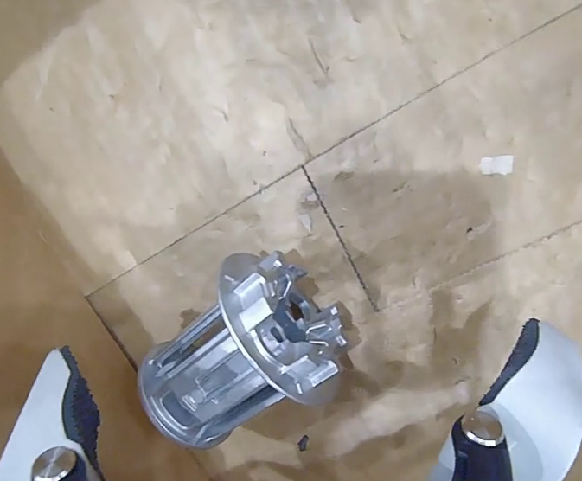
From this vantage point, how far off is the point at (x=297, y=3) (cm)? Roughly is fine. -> 15
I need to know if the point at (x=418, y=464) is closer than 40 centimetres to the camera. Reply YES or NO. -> YES
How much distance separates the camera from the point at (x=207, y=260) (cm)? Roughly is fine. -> 17
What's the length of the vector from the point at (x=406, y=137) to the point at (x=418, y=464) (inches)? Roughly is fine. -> 5
